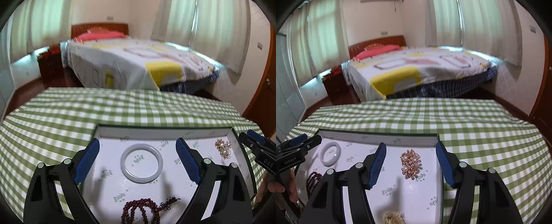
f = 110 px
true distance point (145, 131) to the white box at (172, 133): 52mm
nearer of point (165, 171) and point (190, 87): Point (165, 171)
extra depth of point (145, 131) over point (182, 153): 92mm
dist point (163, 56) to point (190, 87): 300mm
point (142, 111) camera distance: 254mm
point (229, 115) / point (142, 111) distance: 389mm
